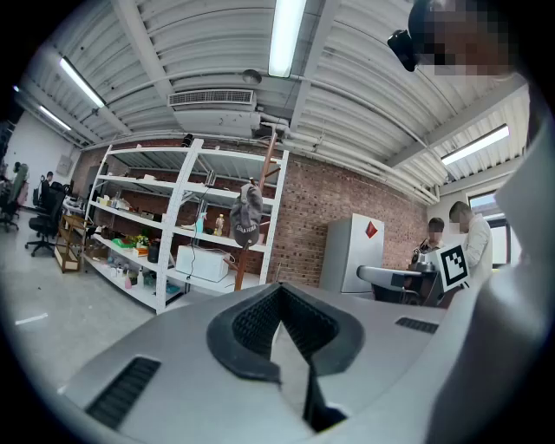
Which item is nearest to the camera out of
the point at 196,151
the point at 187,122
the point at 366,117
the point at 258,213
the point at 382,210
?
the point at 258,213

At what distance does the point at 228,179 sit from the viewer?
180.3 cm

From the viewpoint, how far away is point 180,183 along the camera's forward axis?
3.596ft

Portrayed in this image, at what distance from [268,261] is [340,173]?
188.5 cm

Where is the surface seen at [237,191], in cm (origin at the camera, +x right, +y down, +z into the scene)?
(-58.4, -41.6, 180.6)

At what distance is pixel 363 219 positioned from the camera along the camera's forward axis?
1.296 m

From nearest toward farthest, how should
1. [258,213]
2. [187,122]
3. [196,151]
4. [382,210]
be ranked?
[258,213] < [196,151] < [187,122] < [382,210]

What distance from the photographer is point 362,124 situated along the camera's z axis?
1.447m

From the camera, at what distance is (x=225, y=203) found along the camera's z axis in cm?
157.6

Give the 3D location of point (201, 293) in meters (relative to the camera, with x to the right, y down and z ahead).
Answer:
(-1.001, 0.965, 1.446)

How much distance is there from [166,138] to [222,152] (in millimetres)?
1928

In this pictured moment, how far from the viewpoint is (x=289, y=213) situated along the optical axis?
1.840 m

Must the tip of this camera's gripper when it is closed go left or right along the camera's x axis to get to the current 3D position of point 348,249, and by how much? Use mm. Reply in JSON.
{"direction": "right", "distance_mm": 722}

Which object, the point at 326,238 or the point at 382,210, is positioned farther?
the point at 382,210

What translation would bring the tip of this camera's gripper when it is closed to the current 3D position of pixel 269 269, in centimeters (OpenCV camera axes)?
(-12.5, 61.0, 159.0)

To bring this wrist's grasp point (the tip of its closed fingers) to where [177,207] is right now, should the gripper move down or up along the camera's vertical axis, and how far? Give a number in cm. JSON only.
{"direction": "up", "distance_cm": 17.3}

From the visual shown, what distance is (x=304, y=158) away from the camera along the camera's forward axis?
2002 millimetres

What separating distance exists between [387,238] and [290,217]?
6.184 feet

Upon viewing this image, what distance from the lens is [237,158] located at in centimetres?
127.1

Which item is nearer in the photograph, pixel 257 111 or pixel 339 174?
pixel 257 111

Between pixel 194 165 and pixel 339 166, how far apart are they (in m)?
2.275

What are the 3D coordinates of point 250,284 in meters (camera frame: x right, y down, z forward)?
(-0.283, 0.661, 1.241)

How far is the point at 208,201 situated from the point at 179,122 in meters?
1.440

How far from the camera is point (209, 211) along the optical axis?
1736 mm

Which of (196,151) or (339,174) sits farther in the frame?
(339,174)

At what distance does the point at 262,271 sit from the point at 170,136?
2.869 m

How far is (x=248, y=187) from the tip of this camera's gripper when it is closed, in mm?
478
